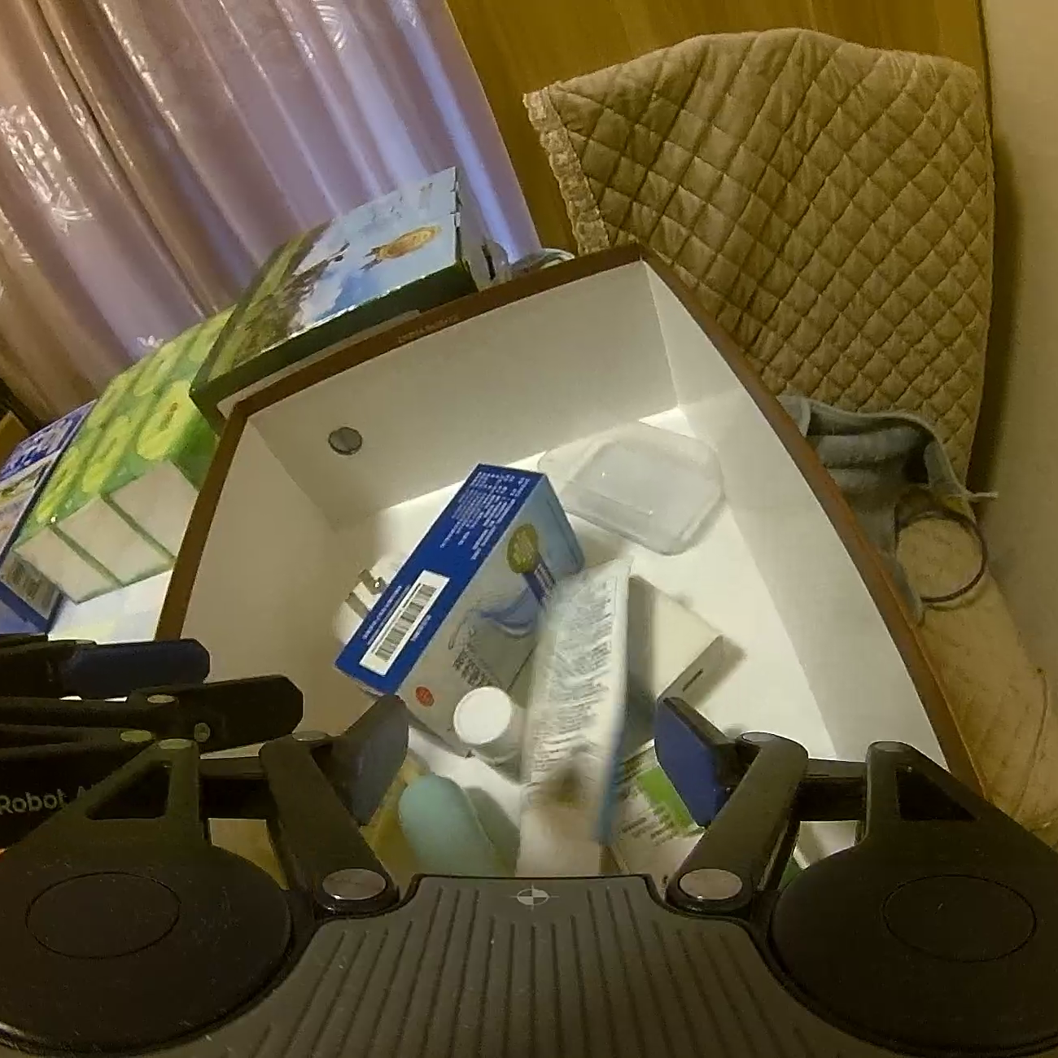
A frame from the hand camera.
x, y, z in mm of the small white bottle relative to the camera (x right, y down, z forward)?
[-17, 61, 230]

